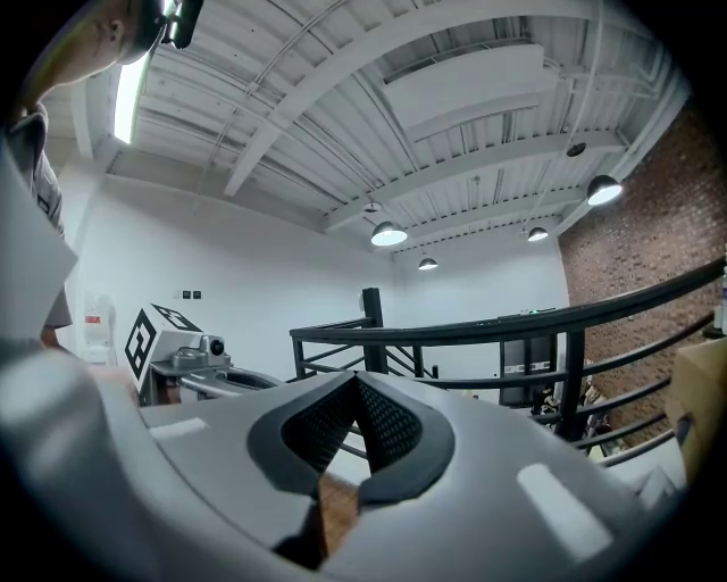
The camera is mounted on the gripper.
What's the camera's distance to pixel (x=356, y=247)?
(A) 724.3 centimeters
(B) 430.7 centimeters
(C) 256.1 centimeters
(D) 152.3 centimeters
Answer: (B) 430.7 centimeters
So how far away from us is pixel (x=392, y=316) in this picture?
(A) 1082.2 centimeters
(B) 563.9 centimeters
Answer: (B) 563.9 centimeters
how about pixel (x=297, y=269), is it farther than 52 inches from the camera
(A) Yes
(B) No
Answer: (A) Yes
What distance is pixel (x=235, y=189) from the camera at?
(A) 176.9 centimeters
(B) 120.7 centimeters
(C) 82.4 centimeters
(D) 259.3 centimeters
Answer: (A) 176.9 centimeters
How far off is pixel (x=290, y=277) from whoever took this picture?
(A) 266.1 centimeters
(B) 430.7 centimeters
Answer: (A) 266.1 centimeters
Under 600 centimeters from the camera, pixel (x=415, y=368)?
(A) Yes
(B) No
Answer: (A) Yes
